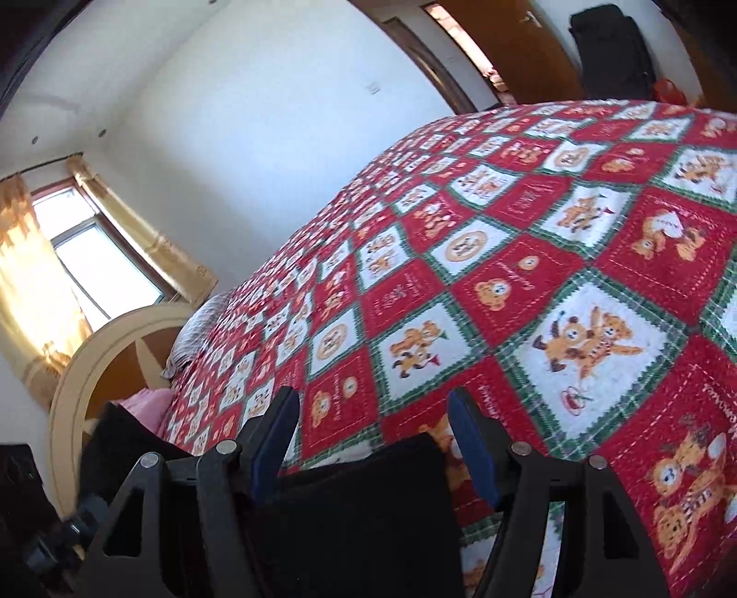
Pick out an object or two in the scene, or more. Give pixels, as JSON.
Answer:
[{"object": "curved cream headboard", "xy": [69, 387]}, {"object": "pants", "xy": [364, 515]}, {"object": "curtained window", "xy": [88, 258]}]

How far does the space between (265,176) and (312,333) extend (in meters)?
2.15

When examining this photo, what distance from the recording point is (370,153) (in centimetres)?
203.7

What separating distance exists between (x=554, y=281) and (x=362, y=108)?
2337mm

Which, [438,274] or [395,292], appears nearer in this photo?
[438,274]

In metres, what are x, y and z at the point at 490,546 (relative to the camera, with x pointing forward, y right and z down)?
(0.094, 0.058, 0.112)

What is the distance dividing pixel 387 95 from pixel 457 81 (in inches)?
84.22

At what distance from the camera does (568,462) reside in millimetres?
62

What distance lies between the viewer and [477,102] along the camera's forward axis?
2996 millimetres

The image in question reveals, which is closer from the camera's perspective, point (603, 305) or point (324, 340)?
point (603, 305)

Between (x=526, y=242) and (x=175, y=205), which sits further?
(x=175, y=205)

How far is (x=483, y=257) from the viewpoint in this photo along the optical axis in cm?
25.5

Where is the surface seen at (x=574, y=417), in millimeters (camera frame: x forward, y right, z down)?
(108, 101, 51)

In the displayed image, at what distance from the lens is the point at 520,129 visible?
1.331ft

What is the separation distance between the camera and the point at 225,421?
42.0cm

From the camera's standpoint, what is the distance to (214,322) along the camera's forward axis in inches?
52.00

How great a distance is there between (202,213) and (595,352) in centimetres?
270.0

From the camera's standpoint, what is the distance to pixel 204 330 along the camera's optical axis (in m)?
1.27
